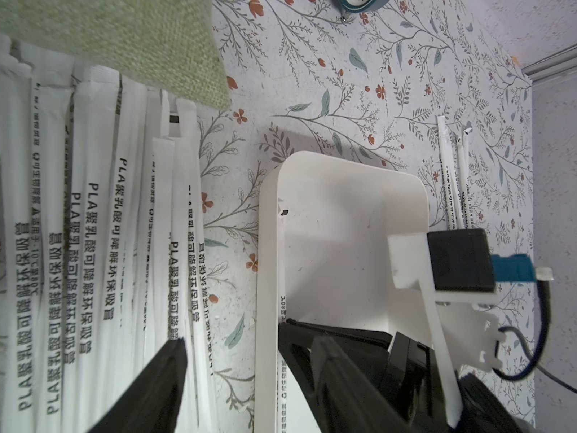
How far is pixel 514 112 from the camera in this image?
545 millimetres

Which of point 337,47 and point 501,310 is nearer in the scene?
point 337,47

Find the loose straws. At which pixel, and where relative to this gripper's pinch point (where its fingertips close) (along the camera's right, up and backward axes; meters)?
(94,224), offset (-0.101, 0.045, -0.034)

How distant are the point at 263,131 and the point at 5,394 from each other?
223 millimetres

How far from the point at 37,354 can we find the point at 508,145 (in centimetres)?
70.9

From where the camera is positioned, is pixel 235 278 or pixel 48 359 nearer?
pixel 48 359

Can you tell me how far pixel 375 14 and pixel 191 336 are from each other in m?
0.371

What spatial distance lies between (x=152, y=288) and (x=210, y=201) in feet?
0.228

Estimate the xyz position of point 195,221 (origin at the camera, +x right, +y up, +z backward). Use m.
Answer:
(-0.066, -0.003, -0.164)

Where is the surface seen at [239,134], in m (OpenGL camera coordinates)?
(-0.041, 0.063, -0.193)

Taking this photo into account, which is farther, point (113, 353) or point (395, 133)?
point (395, 133)

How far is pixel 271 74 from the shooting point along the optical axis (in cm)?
21.0

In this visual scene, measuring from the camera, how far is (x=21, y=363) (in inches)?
4.38

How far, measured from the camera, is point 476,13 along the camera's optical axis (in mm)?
463

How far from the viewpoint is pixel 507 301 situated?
1.623 ft

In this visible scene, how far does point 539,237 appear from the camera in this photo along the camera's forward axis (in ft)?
1.929

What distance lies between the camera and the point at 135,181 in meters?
0.139

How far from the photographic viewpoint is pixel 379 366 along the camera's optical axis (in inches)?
2.94
